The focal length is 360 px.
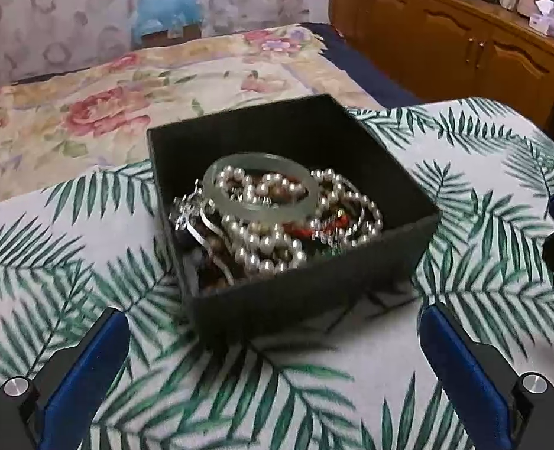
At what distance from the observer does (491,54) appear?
1083 mm

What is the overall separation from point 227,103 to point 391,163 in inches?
31.35

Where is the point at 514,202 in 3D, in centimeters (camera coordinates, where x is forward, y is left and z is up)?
(25.3, -19.5, 1.6)

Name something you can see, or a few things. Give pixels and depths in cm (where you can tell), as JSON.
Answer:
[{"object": "floral bedspread", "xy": [111, 107], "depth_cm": 91.5}, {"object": "pale green bangle", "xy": [262, 192]}, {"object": "palm-leaf printed cloth", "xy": [182, 426], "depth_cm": 15.0}, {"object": "wooden cabinet", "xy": [483, 54], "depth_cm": 111.0}, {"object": "black open box", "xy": [312, 284], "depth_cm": 15.9}]

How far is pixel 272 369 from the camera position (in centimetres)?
17.2

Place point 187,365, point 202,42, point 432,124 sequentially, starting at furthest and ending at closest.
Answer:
point 202,42 > point 432,124 > point 187,365

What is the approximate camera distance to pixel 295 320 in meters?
0.184

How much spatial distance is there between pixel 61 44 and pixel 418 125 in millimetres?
1923

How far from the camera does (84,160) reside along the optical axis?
2.427 feet

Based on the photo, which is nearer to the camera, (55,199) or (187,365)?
(187,365)

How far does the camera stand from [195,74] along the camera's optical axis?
1.039 metres

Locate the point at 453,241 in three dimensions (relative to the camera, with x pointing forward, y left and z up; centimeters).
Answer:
(22.7, -12.0, -1.2)

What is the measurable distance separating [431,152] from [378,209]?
11.7cm

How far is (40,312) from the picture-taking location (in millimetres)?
184

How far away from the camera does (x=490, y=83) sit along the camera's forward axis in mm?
1138

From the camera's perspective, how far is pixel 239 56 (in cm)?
112.9

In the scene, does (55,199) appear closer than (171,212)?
No

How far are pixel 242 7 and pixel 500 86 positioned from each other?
1400 millimetres
